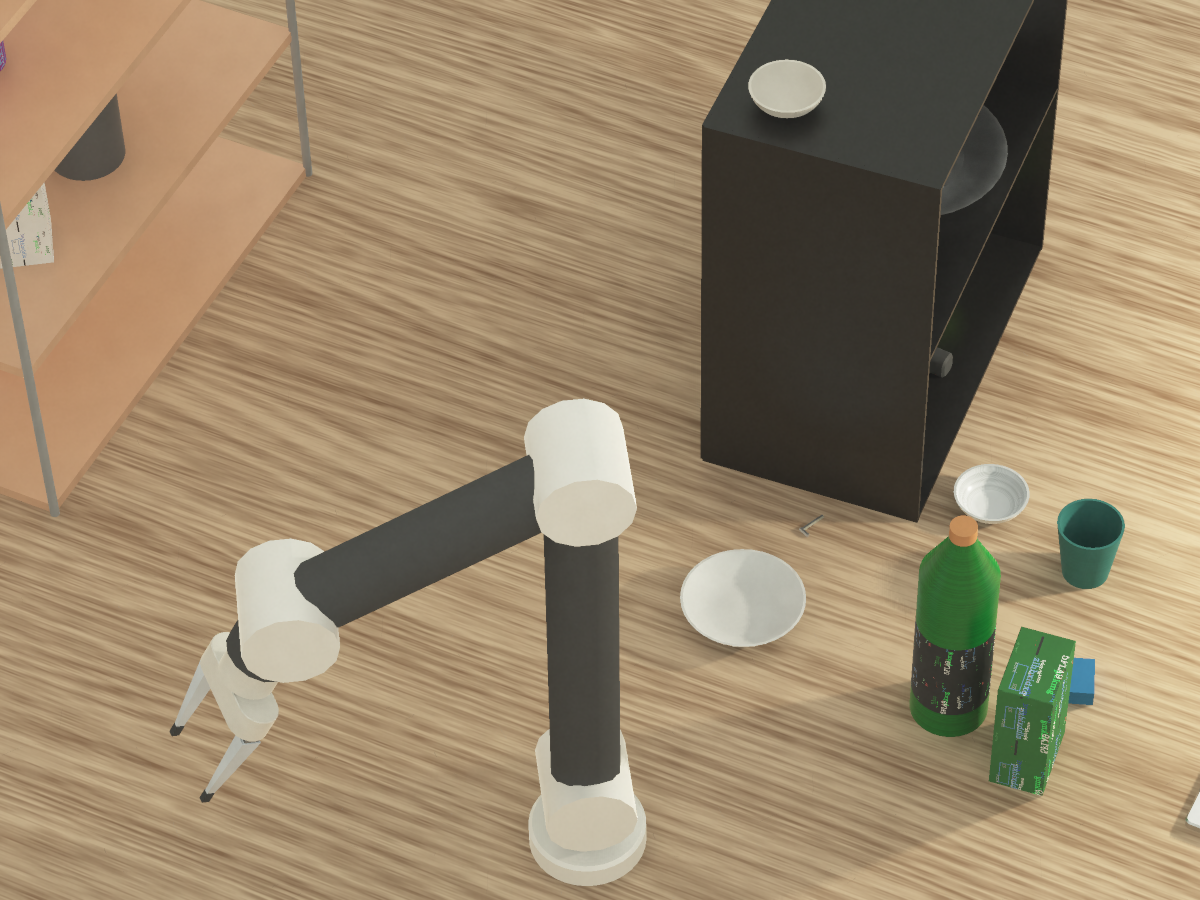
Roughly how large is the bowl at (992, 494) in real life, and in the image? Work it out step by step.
Physical span ≈ 8.7 cm
Edge pixels: (954, 494), (1028, 494)
Span in the image = 1028 − 954 = 74 px
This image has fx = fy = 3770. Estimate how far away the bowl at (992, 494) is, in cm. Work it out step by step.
Distance = focal length × physical span ÷ span in the image = 3770 × 8.7 ÷ 74 = 443.2 cm
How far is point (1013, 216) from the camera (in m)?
4.685
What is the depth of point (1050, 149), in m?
4.579
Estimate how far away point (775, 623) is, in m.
4.311
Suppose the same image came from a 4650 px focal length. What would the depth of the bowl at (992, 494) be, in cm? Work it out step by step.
Distance = focal length × physical span ÷ span in the image = 4650 × 8.7 ÷ 74 = 546.7 cm
